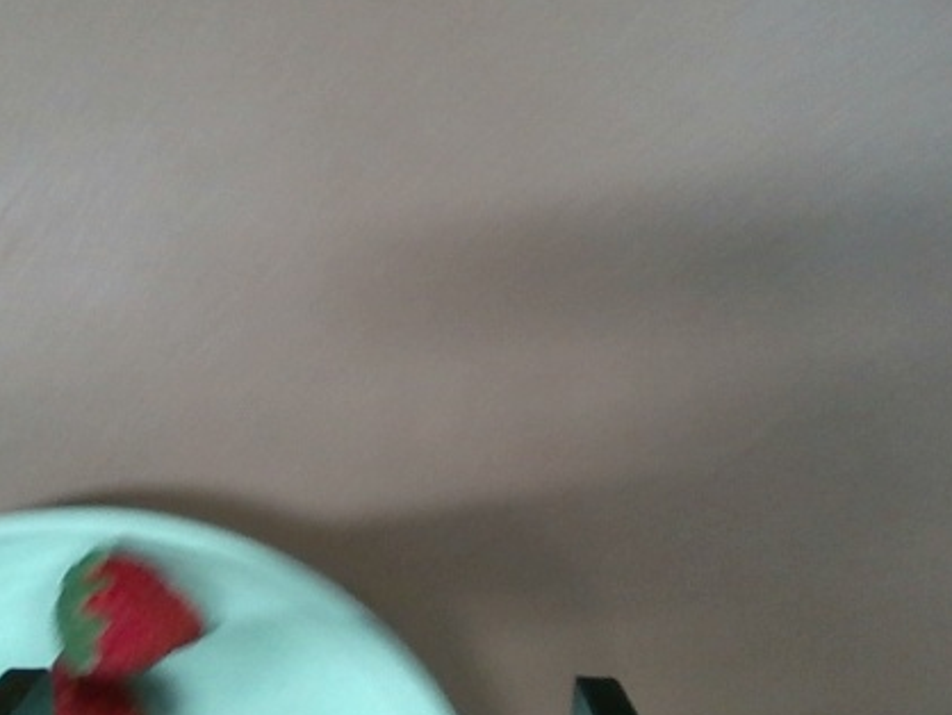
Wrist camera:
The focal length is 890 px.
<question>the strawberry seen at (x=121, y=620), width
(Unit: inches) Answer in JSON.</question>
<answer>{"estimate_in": 1.1}</answer>
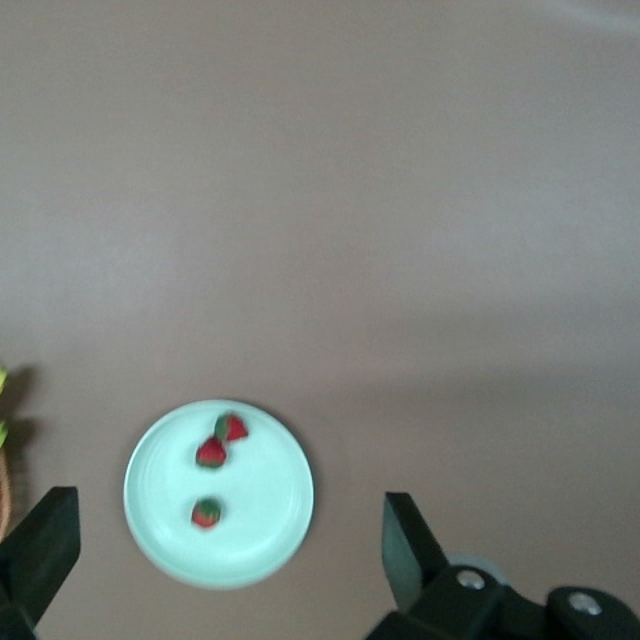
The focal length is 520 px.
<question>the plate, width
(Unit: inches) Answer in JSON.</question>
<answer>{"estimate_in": 7.9}</answer>
